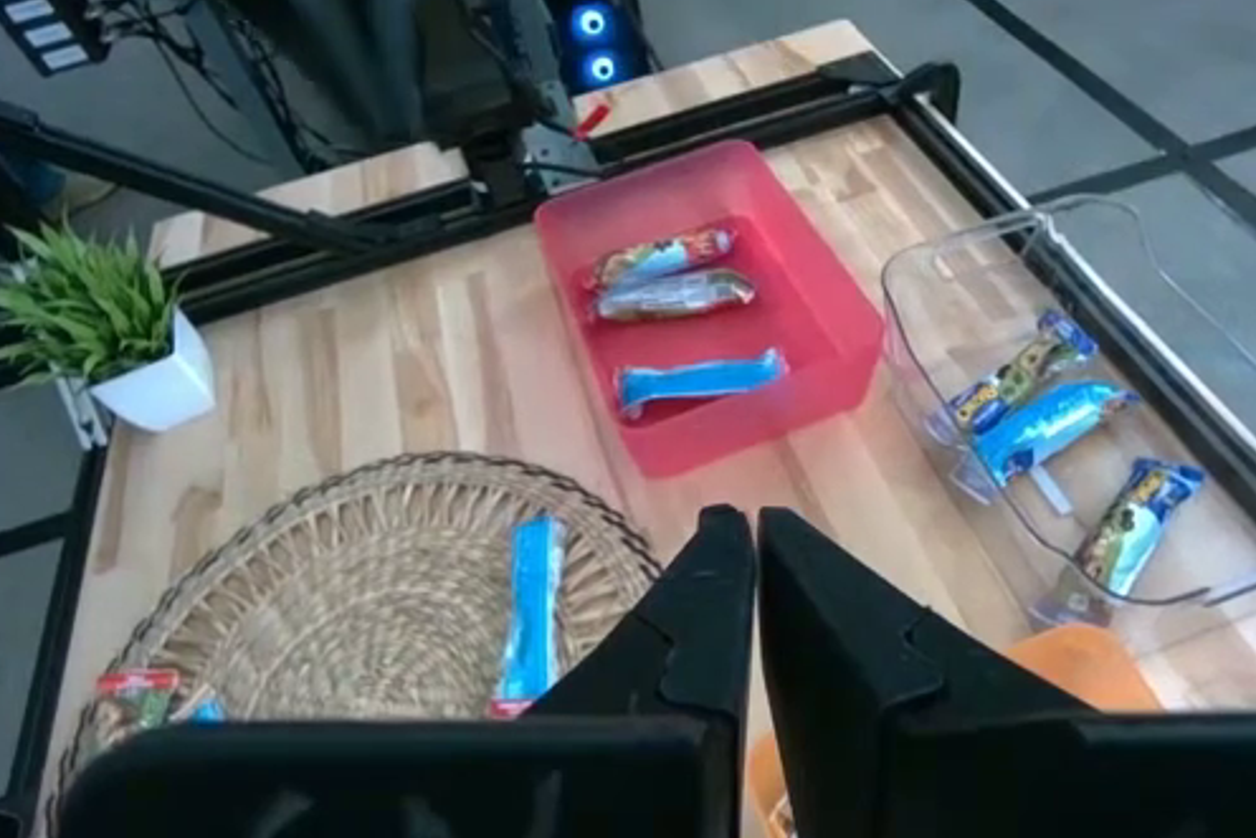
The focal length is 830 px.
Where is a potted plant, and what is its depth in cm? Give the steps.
Position in the image: (82, 297)
Opposite edges: (83, 383), (141, 253)
Size in pixels = √((141 - 83)² + (383 - 253)²) = 142 px
Actual size ≈ 10.0 cm
Distance = focal length × actual size / size in pixels = 830 × 10.0 / 142 = 58.5 cm
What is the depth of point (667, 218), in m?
0.70
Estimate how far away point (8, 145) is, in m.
0.57
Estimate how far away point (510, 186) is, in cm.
72.6
